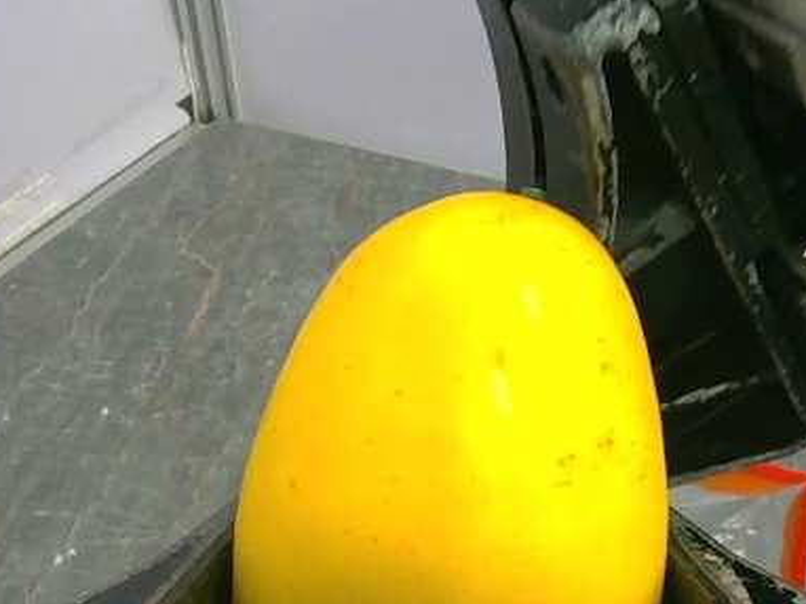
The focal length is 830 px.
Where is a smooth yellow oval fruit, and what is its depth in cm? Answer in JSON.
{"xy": [452, 520], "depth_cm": 9.1}
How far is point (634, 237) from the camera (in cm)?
12.7
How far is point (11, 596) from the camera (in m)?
0.415
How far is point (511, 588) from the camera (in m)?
0.090
